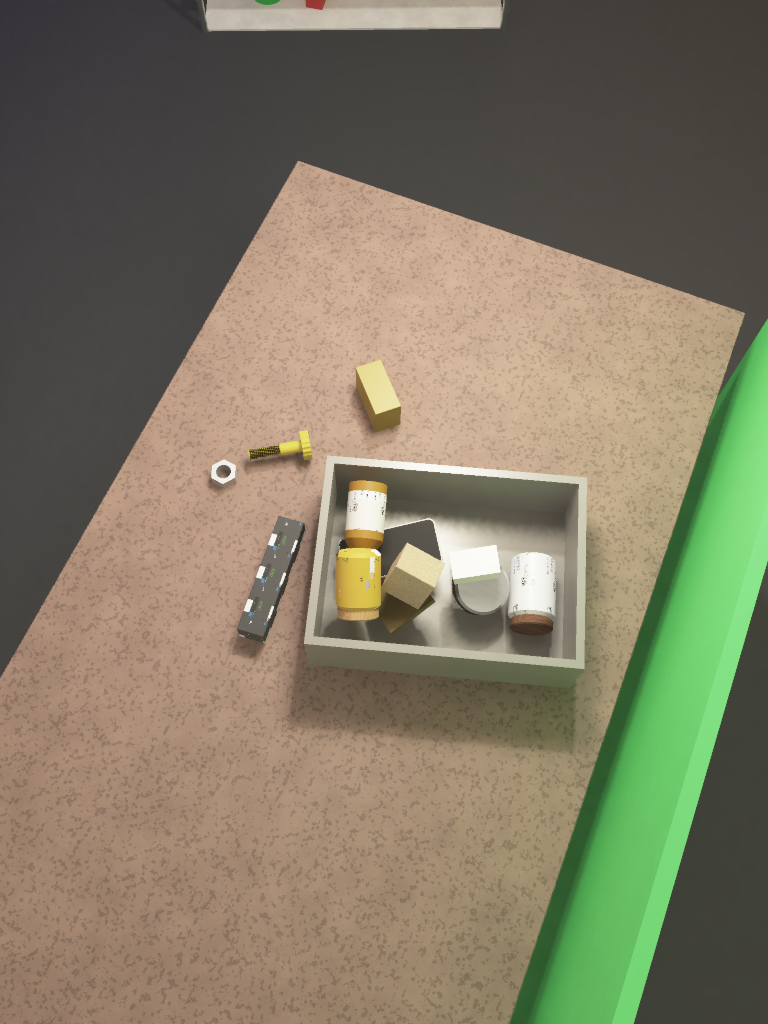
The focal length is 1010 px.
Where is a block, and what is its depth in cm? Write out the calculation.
Location: (378, 396)
Opposite edges: (365, 365), (391, 426)
Span in pixels = sqrt((391 - 365)^2 + (426 - 365)^2) = 66 px
Real span ≈ 11.0 cm
Distance = focal length * real span / span in pixels = 1010 * 11.0 / 66 = 168.3 cm
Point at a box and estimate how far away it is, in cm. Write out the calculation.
Location: (271, 579)
Opposite edges: (250, 638), (293, 520)
Span in pixels = sqrt((293 - 250)^2 + (638 - 520)^2) = 126 px
Real span ≈ 19.9 cm
Distance = focal length * real span / span in pixels = 1010 * 19.9 / 126 = 159.5 cm
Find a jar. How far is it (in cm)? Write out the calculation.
Location: (532, 593)
Opposite edges: (531, 634), (533, 552)
Span in pixels = sqrt((533 - 531)^2 + (634 - 552)^2) = 82 px
Real span ≈ 12.5 cm
Distance = focal length * real span / span in pixels = 1010 * 12.5 / 82 = 154.0 cm
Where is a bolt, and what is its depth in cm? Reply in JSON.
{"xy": [285, 448], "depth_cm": 166.2}
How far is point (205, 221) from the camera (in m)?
2.76
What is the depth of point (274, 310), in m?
1.80
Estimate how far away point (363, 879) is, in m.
1.44
